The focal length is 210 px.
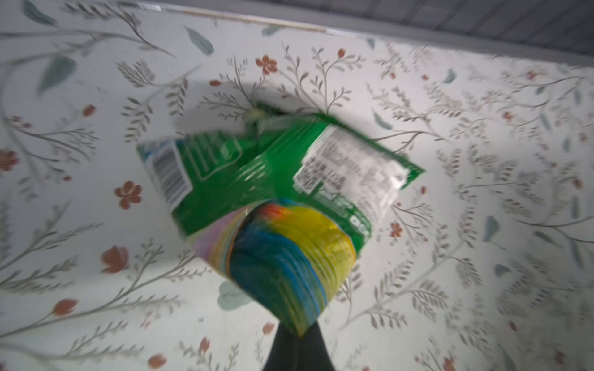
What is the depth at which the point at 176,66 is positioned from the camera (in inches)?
6.49

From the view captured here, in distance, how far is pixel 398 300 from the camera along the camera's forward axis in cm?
17.5

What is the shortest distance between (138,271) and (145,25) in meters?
0.174

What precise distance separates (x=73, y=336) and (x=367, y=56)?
0.306 m

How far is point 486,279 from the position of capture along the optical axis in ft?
0.664

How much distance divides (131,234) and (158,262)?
0.081ft

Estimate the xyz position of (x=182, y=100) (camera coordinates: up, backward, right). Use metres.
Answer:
(0.061, -0.161, -0.089)

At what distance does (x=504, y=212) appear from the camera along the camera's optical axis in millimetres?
225

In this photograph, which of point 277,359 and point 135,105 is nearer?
point 277,359

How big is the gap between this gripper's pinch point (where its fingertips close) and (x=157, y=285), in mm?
100

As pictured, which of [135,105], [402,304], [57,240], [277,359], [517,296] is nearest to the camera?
[277,359]

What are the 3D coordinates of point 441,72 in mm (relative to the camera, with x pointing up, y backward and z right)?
(122, -241, 168)

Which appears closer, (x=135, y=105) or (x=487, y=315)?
(x=135, y=105)

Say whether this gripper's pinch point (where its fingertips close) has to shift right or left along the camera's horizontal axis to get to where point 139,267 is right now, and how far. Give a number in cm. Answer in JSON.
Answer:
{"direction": "left", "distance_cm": 10.2}

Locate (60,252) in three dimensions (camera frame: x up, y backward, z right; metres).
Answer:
(-0.038, -0.126, -0.144)

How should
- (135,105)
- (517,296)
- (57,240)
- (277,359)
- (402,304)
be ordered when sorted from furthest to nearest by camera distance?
(517,296)
(402,304)
(135,105)
(57,240)
(277,359)

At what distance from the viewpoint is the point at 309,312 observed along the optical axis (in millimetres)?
70

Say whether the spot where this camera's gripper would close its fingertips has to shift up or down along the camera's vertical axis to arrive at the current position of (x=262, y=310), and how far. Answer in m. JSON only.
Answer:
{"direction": "down", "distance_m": 0.034}

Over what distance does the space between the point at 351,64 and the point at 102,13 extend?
209 mm

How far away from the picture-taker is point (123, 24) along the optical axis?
16.0 cm

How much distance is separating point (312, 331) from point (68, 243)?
15.8 centimetres

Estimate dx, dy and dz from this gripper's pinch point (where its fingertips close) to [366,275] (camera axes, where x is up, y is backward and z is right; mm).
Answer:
(-20, -77, 57)

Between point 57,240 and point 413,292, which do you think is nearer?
point 57,240

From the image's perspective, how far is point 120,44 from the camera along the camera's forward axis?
0.157 metres

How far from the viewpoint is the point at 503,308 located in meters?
0.201

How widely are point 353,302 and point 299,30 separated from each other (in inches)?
9.19

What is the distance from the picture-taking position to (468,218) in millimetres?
211
